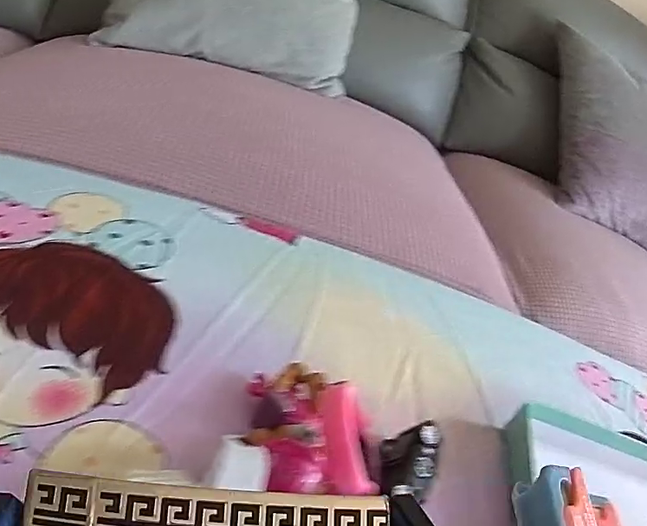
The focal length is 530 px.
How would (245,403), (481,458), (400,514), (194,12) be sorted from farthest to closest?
(194,12) > (481,458) > (245,403) > (400,514)

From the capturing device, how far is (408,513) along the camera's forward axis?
0.10 meters

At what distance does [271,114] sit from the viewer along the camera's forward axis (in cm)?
66.2

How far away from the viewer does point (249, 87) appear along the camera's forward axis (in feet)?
2.37

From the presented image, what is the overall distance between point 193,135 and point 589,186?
69.5 cm

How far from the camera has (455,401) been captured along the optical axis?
344 mm

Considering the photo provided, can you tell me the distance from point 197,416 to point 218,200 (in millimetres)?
249

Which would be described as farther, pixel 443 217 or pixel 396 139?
pixel 396 139

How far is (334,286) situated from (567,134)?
2.414ft

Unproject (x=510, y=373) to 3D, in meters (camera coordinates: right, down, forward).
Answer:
(0.151, 0.079, 0.398)

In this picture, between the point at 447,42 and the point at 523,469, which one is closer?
the point at 523,469

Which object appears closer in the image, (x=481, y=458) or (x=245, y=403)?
(x=245, y=403)

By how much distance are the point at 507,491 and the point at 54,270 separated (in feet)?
1.03

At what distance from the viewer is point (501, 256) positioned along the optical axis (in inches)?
26.52

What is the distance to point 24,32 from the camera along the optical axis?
0.86 m

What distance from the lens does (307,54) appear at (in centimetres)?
80.0

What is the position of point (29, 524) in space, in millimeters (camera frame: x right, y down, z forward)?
(-57, 51, 84)

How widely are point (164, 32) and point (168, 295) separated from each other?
0.58 metres

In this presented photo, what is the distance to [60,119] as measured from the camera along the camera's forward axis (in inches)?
19.58

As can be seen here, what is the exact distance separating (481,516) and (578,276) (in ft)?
1.51

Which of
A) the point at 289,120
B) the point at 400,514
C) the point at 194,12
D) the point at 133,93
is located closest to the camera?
the point at 400,514

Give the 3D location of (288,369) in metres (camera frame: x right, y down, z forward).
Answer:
(-0.018, 0.057, 0.282)

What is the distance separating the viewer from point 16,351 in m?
0.24
